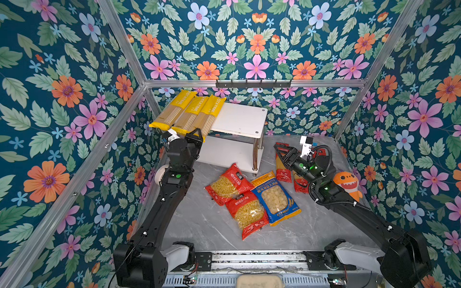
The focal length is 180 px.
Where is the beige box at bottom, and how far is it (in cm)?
(243, 280), 67.4 cm
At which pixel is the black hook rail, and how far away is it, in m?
(287, 85), 0.937 m
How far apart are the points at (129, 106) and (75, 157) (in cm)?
32.4
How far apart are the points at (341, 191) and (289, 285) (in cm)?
45.0
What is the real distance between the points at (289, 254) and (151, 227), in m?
0.617
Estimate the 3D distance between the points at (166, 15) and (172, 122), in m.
0.433
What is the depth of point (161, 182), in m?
0.540
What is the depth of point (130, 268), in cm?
42.1
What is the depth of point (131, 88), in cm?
88.4
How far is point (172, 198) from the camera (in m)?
0.510
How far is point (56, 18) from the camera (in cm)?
53.5
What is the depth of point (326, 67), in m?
0.895
